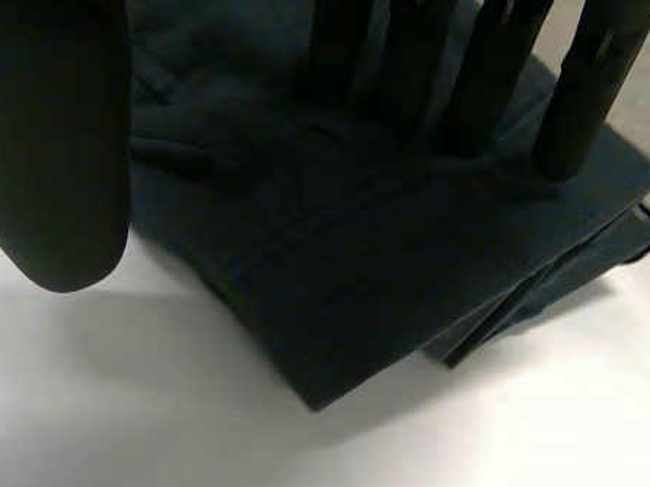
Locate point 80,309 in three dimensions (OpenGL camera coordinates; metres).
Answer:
(-0.119, -0.032, -0.281)

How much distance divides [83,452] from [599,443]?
0.31 meters

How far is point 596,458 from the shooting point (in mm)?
352

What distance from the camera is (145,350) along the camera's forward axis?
0.28 meters

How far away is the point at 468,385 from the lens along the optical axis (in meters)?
0.35

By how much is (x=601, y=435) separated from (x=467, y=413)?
4.21 inches

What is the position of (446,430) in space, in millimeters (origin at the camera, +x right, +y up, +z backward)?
(68, -105, -319)

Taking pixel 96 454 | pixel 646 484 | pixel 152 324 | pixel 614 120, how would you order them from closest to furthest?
1. pixel 96 454
2. pixel 152 324
3. pixel 646 484
4. pixel 614 120

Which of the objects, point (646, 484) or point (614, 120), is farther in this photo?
point (614, 120)

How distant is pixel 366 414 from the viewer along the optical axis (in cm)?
30.5

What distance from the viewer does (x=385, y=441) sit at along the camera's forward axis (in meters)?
0.30

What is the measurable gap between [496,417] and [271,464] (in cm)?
14.8

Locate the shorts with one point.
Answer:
(359, 258)

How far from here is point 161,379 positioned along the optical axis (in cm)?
27.3

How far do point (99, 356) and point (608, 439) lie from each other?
31.6 centimetres

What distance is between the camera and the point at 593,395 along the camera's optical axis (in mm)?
391

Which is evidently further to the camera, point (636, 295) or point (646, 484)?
point (636, 295)

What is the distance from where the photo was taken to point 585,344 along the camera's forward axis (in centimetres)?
42.9
